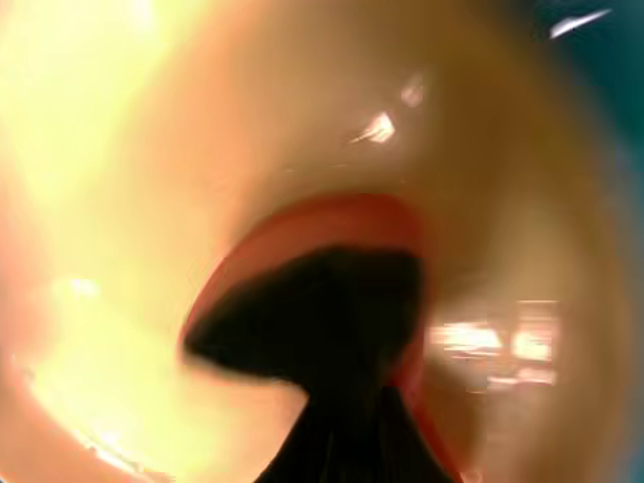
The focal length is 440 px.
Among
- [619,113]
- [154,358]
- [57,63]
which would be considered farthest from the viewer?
[154,358]

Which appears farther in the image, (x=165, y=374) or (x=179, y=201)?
(x=165, y=374)

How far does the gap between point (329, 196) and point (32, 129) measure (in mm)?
72

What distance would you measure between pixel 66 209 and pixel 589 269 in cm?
12.2

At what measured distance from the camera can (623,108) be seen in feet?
0.241

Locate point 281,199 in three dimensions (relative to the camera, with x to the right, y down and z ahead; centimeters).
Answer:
(-0.9, -0.9, 9.7)

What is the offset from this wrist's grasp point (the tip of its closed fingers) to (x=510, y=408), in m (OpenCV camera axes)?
(0.037, 0.004, 0.003)

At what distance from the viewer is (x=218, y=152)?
9.6 cm

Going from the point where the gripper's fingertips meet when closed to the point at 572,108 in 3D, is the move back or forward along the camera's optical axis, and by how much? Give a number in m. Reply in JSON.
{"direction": "back", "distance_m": 0.020}

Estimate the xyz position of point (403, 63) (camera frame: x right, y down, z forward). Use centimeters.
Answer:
(1.5, -3.3, 7.9)

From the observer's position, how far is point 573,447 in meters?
0.099

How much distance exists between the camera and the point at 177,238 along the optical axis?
107mm

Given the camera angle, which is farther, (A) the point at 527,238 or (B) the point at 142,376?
(B) the point at 142,376

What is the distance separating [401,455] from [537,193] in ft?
0.181

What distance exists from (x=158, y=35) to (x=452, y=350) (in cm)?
9.1

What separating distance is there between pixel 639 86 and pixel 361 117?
0.164 ft

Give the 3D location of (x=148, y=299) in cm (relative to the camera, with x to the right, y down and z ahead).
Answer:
(-4.5, 1.5, 11.6)

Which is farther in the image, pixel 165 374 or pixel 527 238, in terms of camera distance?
pixel 165 374

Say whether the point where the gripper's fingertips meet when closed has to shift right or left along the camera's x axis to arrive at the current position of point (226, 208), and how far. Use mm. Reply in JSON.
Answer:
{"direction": "left", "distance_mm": 29}

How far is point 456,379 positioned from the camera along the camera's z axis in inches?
3.90

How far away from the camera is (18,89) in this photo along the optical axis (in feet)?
0.337

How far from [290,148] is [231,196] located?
1.8 centimetres

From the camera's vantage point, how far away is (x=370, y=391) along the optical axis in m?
0.079

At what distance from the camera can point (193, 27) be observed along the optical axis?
0.087 metres

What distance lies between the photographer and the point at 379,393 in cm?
8.0

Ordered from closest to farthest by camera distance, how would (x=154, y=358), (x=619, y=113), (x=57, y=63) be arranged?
(x=619, y=113)
(x=57, y=63)
(x=154, y=358)

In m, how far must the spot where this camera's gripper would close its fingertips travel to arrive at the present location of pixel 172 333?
0.053
